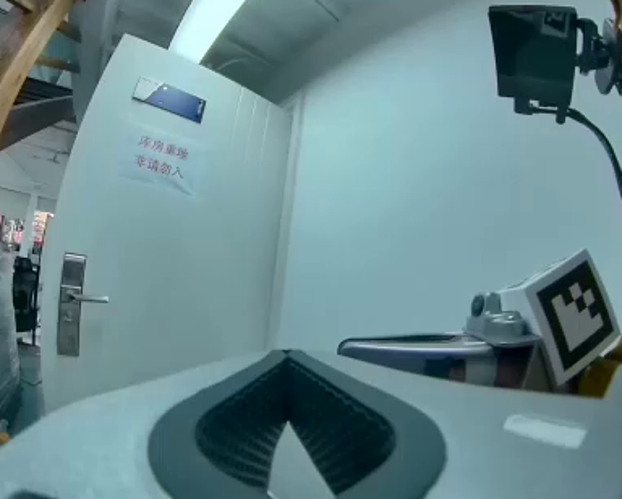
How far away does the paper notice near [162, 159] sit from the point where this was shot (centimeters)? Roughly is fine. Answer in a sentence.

The camera is separated from the paper notice near [162, 159] by 77 centimeters.

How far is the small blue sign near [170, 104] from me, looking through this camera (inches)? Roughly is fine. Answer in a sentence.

From the viewpoint of this photo, the small blue sign near [170, 104] is 31 inches away.

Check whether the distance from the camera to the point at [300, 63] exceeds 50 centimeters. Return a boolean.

true

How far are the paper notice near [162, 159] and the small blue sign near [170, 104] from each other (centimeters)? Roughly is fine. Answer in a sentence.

The paper notice near [162, 159] and the small blue sign near [170, 104] are 25 centimeters apart.

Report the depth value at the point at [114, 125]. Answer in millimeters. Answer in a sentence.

From the lens, the point at [114, 125] is about 641 millimeters away.

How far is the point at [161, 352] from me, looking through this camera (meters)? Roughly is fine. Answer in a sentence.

From the viewpoint of this photo, the point at [161, 352] is 0.76 meters away.

